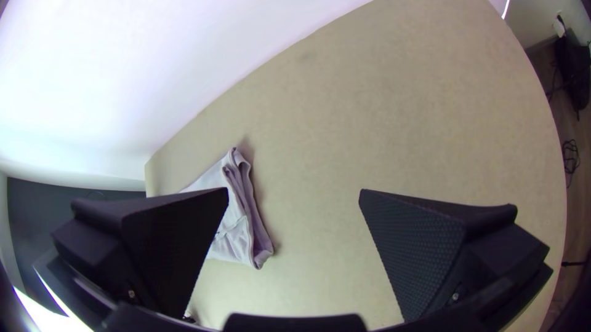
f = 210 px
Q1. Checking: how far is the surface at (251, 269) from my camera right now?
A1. 34.0 cm from the camera.

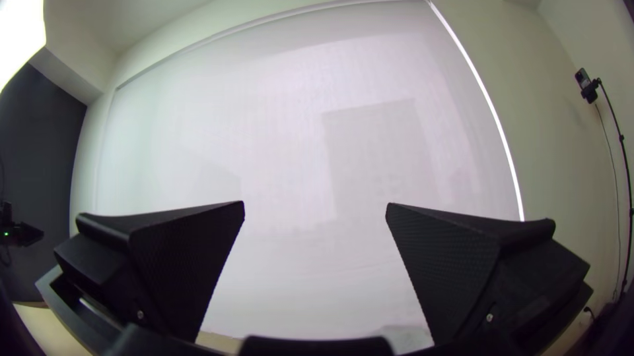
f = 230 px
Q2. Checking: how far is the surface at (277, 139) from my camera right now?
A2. 67.8 cm from the camera.

